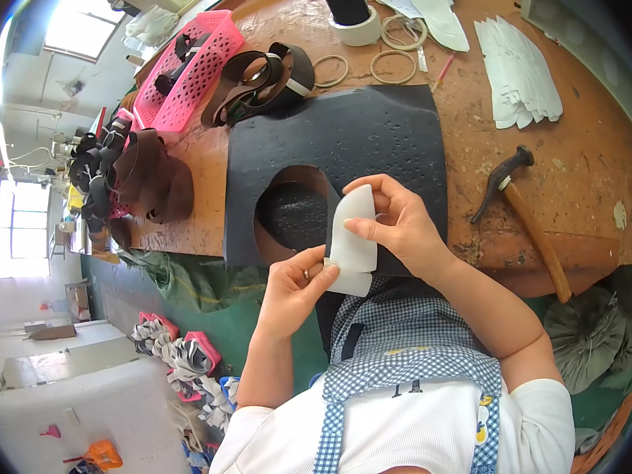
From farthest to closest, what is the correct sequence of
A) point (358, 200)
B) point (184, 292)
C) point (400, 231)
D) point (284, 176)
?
point (184, 292), point (284, 176), point (358, 200), point (400, 231)

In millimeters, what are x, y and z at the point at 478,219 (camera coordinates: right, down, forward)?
(238, -26, 296)

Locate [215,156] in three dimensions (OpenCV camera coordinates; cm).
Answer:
(-23.8, -19.4, 52.1)

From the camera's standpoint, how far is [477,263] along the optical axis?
0.295m

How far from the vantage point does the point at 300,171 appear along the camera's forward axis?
14.37 inches

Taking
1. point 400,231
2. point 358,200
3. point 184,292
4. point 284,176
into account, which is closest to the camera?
point 400,231

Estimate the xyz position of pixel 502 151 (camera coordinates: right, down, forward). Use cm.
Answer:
(28.8, -13.3, 27.5)

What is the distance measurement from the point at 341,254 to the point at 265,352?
157 millimetres

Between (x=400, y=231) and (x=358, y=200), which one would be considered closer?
(x=400, y=231)

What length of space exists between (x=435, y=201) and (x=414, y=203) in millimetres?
97

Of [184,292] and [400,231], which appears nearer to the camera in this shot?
[400,231]

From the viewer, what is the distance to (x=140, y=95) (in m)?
0.579

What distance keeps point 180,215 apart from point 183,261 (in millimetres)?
375

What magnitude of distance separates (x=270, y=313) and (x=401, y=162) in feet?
0.895

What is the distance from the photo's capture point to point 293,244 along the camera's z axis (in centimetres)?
40.7

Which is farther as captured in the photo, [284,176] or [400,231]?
[284,176]

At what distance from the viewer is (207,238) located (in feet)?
1.729

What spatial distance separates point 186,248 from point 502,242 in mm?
669

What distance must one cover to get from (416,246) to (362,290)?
107 mm

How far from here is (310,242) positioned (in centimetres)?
39.4

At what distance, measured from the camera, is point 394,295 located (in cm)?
44.8

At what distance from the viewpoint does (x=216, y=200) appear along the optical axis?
51.3 cm

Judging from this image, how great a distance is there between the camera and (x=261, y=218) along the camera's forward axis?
0.438 metres
